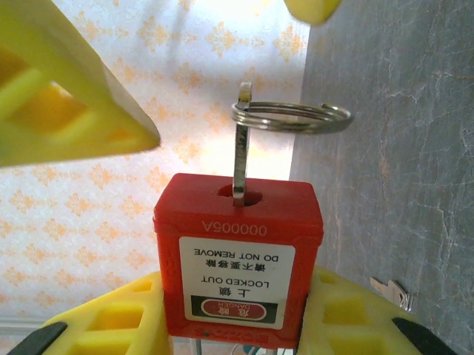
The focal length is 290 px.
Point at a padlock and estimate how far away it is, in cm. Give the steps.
Location: (241, 238)
Edge pixels: (157, 202), (322, 224)
Span in the image = sqrt((322 - 157)**2 + (224 - 202)**2) = 166 px
Physical span ~ 3.8 cm
Distance = focal length * physical span / span in the image = 290 * 3.8 / 166 = 6.6 cm
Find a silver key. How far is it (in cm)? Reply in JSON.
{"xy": [392, 291], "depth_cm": 22.3}
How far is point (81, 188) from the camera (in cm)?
64.1
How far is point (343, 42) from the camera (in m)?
0.36
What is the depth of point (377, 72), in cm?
27.0
